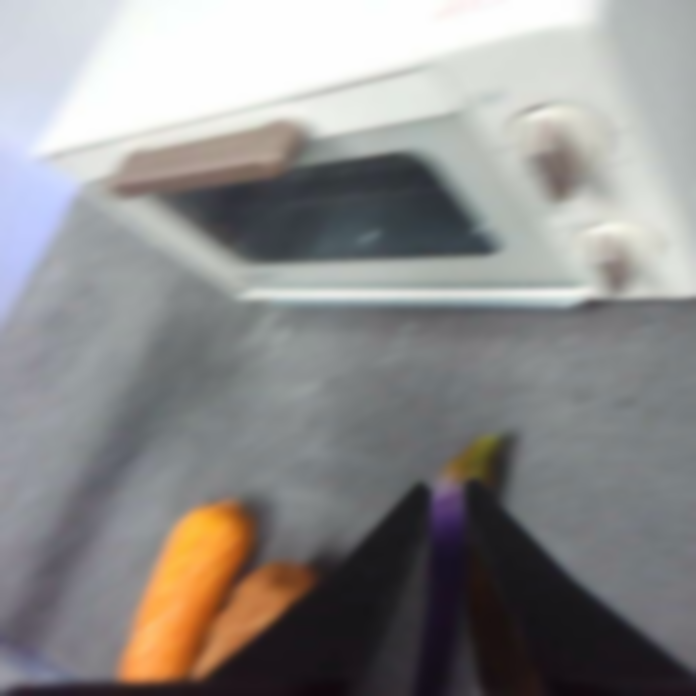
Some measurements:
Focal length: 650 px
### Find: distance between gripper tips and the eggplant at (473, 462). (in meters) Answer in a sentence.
That's about 0.252 m.

